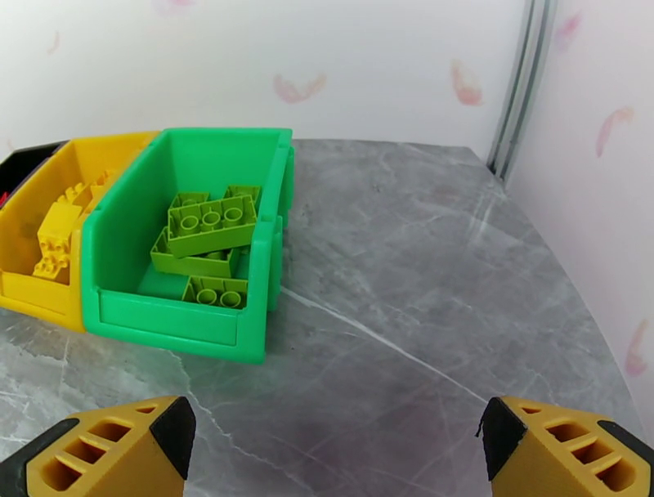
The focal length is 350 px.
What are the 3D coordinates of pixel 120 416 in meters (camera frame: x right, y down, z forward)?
(-0.058, 0.045, 0.071)

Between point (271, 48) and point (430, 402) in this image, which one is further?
point (271, 48)

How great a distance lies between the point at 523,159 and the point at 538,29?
19.5cm

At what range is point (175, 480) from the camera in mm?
72

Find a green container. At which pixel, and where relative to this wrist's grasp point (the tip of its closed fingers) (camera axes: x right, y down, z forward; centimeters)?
(176, 324), offset (-8.9, -0.9, 8.2)

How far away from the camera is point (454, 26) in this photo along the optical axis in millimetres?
350

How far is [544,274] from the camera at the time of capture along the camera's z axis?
11.24 inches

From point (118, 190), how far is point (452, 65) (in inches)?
16.18

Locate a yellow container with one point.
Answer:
(32,299)

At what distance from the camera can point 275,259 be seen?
19.2cm

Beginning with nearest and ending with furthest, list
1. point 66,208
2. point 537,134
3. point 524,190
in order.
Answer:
point 66,208 → point 537,134 → point 524,190

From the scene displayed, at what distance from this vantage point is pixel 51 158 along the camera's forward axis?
0.225m

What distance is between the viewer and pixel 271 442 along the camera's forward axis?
16.6cm

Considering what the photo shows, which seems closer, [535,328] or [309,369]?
[309,369]

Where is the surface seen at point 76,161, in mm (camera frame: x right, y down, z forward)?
(-264, -91, 263)

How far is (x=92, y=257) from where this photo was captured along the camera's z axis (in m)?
0.164

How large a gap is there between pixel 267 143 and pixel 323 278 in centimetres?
11.9

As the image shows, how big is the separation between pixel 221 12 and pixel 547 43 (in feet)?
1.361

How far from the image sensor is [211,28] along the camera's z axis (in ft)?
1.064
